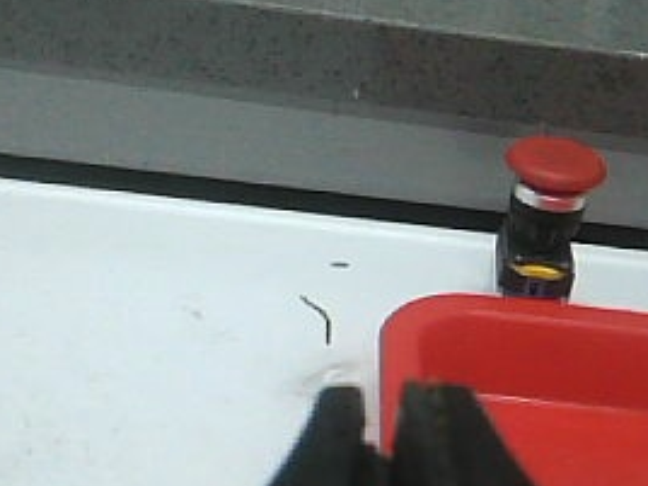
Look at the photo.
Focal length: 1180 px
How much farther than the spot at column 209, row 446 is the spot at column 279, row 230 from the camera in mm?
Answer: 134 millimetres
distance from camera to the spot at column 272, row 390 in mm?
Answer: 425 millimetres
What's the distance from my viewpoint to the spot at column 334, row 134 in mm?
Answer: 535 millimetres
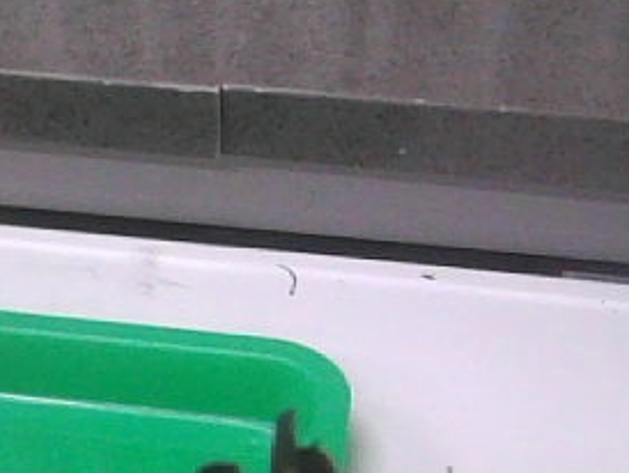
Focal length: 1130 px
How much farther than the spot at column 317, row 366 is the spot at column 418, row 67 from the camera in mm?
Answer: 108 millimetres
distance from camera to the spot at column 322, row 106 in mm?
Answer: 545 millimetres
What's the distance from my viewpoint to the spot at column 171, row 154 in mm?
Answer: 568 millimetres
